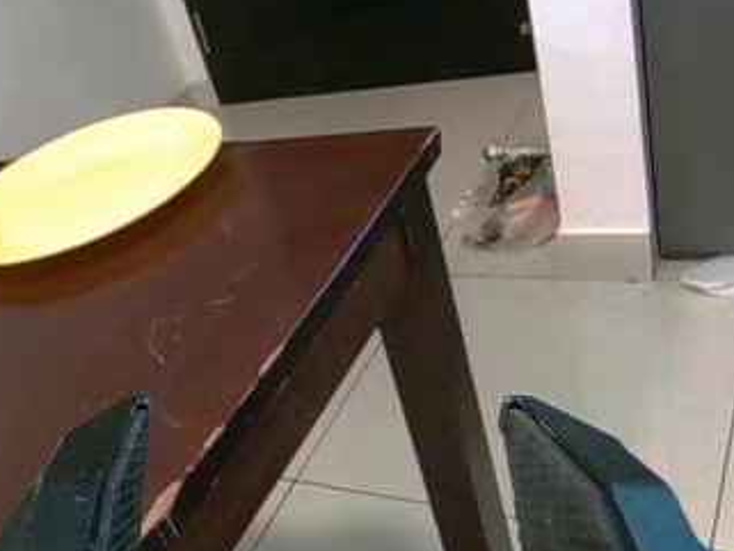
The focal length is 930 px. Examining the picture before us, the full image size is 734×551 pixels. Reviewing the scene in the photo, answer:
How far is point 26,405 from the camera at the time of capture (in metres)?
0.440

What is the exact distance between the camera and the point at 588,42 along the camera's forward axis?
4.339 ft

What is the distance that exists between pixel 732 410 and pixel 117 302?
922 mm

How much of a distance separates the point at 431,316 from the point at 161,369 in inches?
7.88

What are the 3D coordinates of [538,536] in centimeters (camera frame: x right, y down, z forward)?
(1.7, 2.7, 9.9)

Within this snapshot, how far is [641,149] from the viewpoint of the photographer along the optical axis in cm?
138.0

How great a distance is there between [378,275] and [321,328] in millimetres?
67

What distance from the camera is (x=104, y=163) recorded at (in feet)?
2.278

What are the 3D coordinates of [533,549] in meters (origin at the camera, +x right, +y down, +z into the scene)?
(0.017, 0.029, 0.100)

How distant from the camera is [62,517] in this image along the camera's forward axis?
8.0 centimetres

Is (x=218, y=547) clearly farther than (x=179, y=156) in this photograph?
No

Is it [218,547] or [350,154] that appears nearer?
[218,547]

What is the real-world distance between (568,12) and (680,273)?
0.420 meters

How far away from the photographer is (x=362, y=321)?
498 mm

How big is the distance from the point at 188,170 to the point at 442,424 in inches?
9.33

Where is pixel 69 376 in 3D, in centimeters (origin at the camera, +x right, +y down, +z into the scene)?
(-15.0, 5.1, 45.2)

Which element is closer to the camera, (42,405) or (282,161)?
(42,405)

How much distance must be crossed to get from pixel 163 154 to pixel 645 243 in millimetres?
958

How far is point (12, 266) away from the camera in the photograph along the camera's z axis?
1.914ft

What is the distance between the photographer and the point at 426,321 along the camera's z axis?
578 mm

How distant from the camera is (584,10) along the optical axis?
4.271 ft
